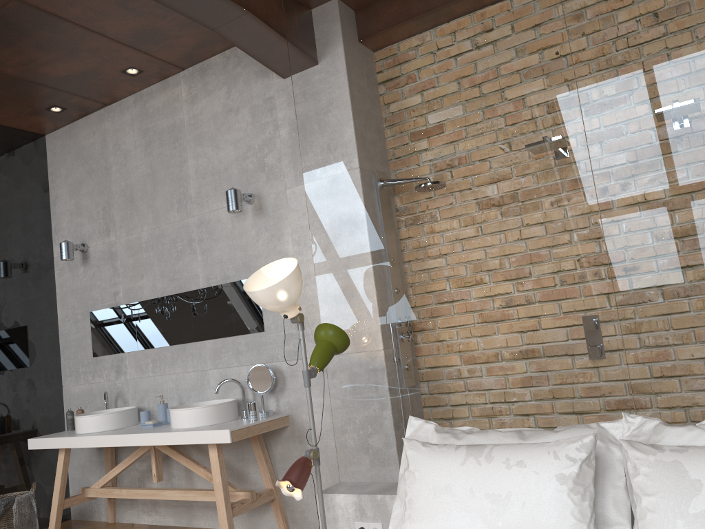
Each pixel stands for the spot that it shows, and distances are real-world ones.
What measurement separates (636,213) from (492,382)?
91 centimetres

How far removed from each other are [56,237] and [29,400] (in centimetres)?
141

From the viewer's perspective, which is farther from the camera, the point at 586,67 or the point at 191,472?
the point at 191,472

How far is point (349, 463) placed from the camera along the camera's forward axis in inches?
119

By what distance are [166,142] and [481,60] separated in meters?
2.81

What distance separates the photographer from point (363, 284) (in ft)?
9.89

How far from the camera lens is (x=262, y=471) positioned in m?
4.01

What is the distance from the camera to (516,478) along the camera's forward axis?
2021 mm

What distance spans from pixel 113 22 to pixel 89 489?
3.33 meters

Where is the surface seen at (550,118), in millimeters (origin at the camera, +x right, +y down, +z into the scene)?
(834, -617, 2574)

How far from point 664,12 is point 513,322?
1.36 meters

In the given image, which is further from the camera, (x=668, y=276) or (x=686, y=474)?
(x=668, y=276)

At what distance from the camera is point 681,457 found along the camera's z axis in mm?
1839

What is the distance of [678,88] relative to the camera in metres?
2.33

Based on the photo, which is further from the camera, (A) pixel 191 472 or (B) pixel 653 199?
(A) pixel 191 472

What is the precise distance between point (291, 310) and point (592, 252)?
4.19 ft

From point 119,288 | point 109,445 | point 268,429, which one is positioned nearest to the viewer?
point 268,429

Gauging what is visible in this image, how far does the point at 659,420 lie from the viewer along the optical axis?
2116 millimetres

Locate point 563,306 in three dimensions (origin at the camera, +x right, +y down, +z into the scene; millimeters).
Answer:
(870, 172, 2516)

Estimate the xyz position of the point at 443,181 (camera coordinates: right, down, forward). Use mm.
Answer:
(418, -383, 2817)

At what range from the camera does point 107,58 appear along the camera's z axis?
431cm

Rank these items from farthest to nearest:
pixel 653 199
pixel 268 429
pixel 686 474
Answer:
pixel 268 429 > pixel 653 199 > pixel 686 474

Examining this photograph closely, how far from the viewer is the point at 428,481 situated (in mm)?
2176
